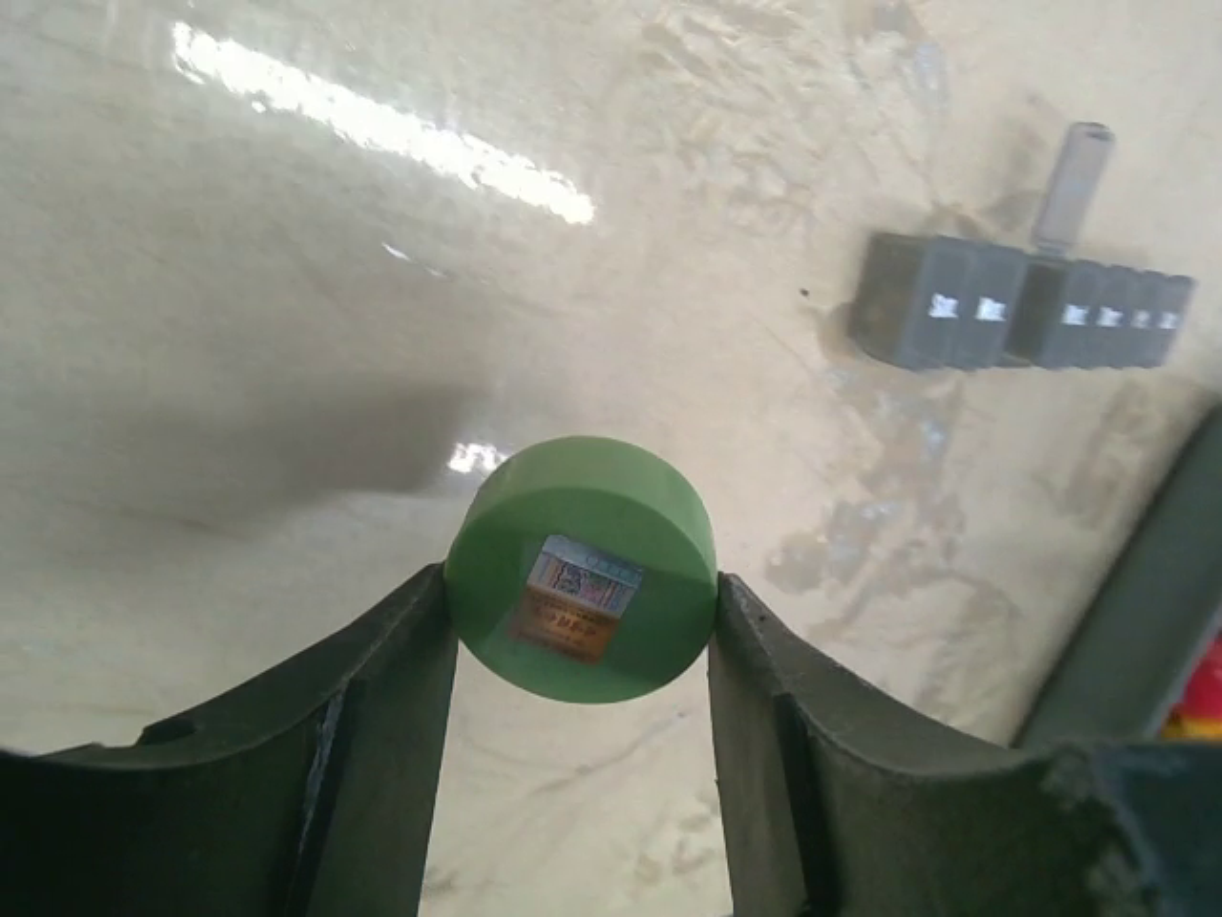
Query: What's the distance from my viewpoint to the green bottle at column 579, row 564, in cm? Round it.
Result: Somewhere near 13 centimetres.
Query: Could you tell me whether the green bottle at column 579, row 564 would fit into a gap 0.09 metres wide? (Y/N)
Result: Y
